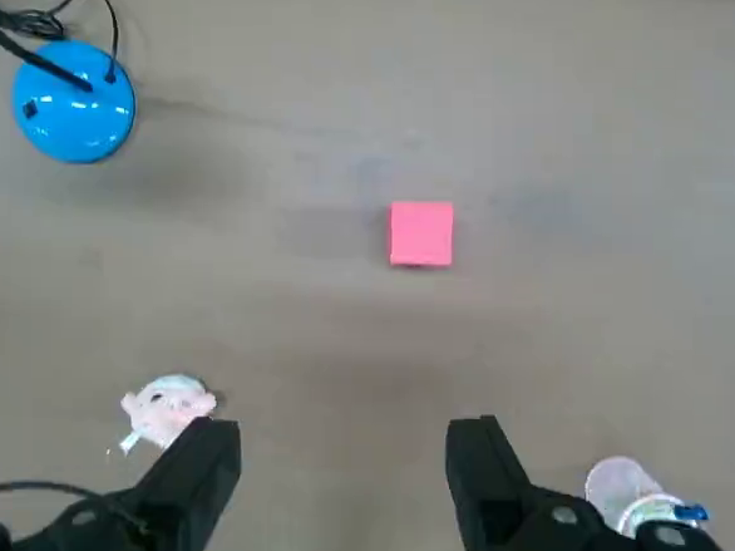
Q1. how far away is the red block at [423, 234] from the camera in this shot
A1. 47.7 centimetres

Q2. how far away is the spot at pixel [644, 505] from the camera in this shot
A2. 53.3 centimetres

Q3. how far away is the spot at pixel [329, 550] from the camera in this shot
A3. 64.9 centimetres

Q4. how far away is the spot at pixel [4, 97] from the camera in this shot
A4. 58.8 centimetres

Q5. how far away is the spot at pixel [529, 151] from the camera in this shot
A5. 58.5 centimetres

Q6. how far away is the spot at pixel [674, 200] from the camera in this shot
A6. 58.9 centimetres

